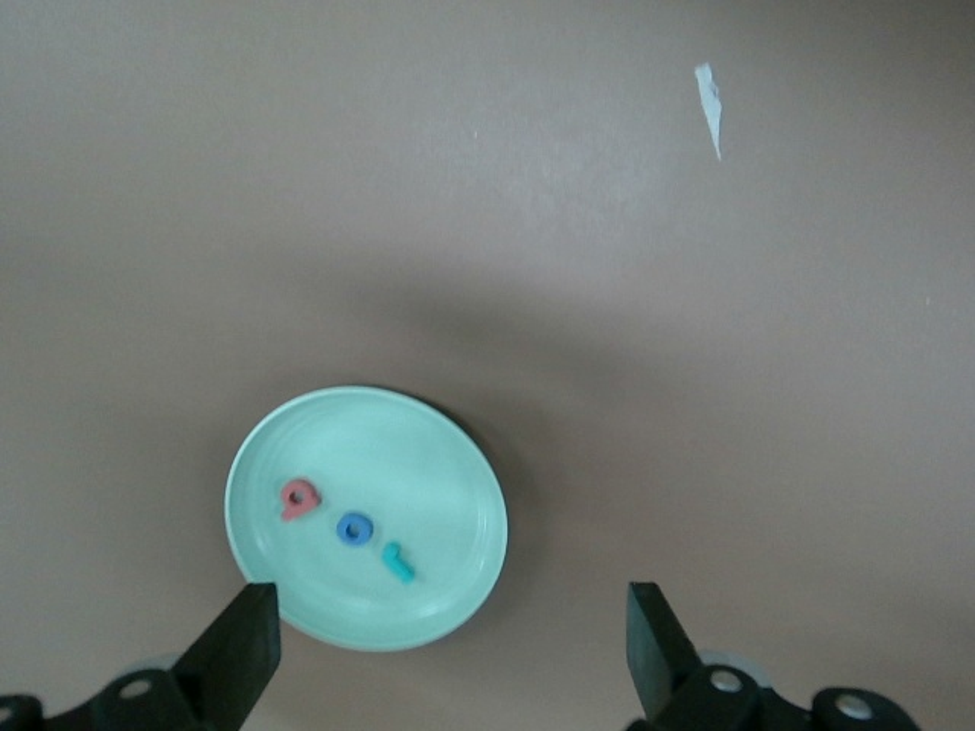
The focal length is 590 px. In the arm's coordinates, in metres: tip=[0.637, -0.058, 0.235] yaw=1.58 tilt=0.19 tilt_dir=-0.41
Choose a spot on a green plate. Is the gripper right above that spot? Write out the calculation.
Green plate: at (381, 456)
Going straight down, the gripper lands at: (505, 369)
Offset right in the image ~ -0.089 m
Offset up in the image ~ -0.062 m
Image right, in the arm's axes = (cos(yaw), sin(yaw)) = (cos(1.58), sin(1.58)) = (-0.009, 1.000)
Image up, in the arm's axes = (-sin(yaw), cos(yaw)) = (-1.000, -0.009)
Move = offset right * image right + offset up * image up = -0.089 * (-0.009, 1.000) + (-0.062) * (-1.000, -0.009) = (0.063, -0.088) m
Target = tip + move = (0.637, -0.058) + (0.063, -0.088) = (0.700, -0.146) m
Length of the move = sqrt(0.063**2 + (-0.088)**2) = 0.108 m
Lined up (within 0.02 m)? 0.108 >= 0.02, so no
